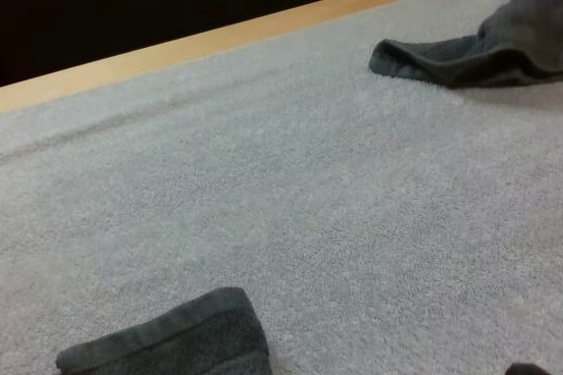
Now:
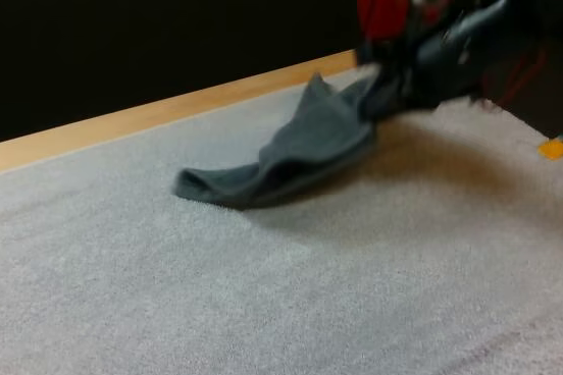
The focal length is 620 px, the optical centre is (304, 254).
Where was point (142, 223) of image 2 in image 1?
[342, 99]
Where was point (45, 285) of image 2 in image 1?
[243, 153]
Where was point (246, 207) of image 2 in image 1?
[458, 85]
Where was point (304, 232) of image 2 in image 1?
[527, 109]
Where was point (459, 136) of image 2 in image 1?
out of view
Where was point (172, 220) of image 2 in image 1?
[374, 97]
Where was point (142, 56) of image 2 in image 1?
out of view
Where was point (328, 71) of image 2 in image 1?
out of view
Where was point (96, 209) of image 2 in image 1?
[296, 86]
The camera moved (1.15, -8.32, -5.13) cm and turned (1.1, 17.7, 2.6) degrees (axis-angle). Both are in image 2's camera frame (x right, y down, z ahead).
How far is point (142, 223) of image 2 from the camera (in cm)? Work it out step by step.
In image 1: (342, 99)
Lens distortion: small
Without the rotation = (342, 99) rotated by (-1.1, -17.7, -2.6) degrees = (140, 110)
Disparity in y = 110 - 223 = -113 px
Pixels from centre = 110 - 254 = -144 px
Depth = (focal length × move down - pixels from centre × move ahead) / disparity = (620 × (-8.32) - (-144) × (-5.13)) / (-113) = (-5158.4 - 738.72) / (-113) = -5897.12 / (-113) = 52.2 cm
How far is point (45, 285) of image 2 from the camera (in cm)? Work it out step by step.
In image 1: (243, 153)
Lens distortion: small
Without the rotation = (243, 153) rotated by (-1.1, -17.7, -2.6) degrees = (32, 165)
Disparity in y = 165 - 285 = -120 px
Pixels from centre = 165 - 254 = -89 px
Depth = (focal length × move down - pixels from centre × move ahead) / disparity = (620 × (-8.32) - (-89) × (-5.13)) / (-120) = (-5158.4 - 456.57) / (-120) = -5614.97 / (-120) = 46.8 cm
